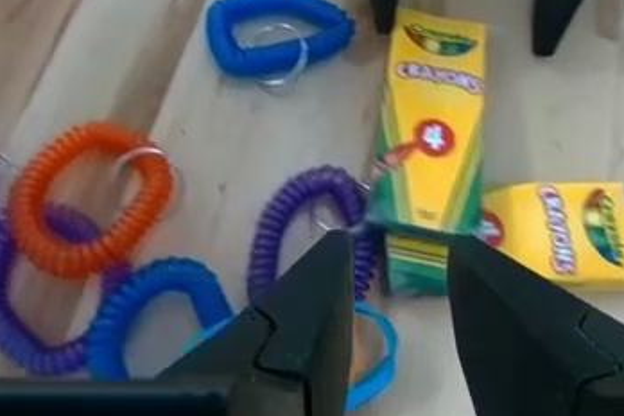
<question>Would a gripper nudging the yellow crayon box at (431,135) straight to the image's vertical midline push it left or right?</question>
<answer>left</answer>
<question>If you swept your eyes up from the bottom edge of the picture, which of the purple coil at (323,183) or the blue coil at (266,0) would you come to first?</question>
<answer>the purple coil</answer>
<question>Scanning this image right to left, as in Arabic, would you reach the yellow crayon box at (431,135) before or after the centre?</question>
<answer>before</answer>
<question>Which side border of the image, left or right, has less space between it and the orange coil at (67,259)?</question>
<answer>left</answer>
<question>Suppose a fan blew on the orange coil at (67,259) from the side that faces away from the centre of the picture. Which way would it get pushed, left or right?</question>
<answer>right</answer>
